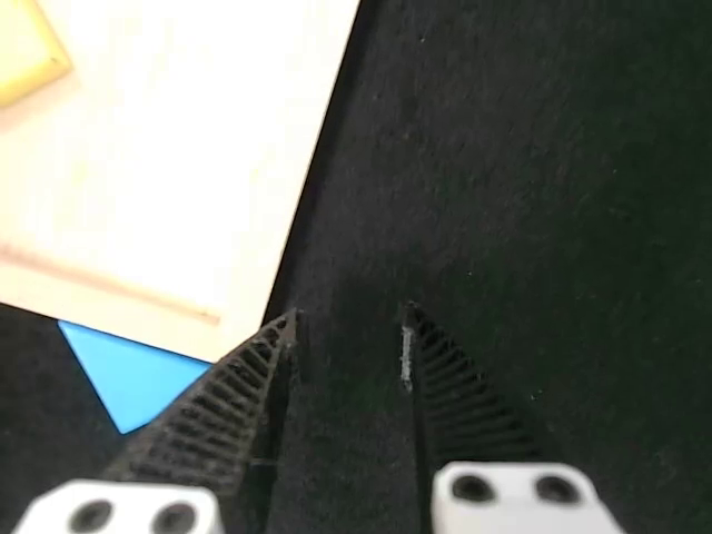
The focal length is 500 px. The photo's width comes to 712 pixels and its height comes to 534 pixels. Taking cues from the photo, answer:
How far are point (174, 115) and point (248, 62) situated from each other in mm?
24

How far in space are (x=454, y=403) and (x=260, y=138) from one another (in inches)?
3.32

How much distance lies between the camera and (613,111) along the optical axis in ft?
0.464

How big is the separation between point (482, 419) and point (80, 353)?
0.349 ft

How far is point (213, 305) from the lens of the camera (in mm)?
142

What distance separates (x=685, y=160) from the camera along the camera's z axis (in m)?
0.145

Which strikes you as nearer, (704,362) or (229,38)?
(229,38)

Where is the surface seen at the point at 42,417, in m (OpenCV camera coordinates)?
(-0.087, 0.045, 0.144)

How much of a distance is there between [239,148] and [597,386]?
12.6 cm

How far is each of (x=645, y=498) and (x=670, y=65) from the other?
0.132 m

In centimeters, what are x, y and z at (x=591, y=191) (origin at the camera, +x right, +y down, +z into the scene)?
(6.9, -1.9, 14.4)

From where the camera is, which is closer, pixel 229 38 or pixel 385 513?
pixel 229 38

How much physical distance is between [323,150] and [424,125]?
0.029m

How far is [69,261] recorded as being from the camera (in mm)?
138

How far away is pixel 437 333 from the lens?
0.119 m

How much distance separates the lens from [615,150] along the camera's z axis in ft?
0.469

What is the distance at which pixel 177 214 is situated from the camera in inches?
5.43

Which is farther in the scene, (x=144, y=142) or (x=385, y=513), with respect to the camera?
(x=385, y=513)

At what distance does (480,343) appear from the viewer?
14.9 cm

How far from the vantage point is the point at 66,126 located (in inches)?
5.23

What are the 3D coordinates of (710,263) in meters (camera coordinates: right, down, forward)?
(0.107, 0.001, 0.150)
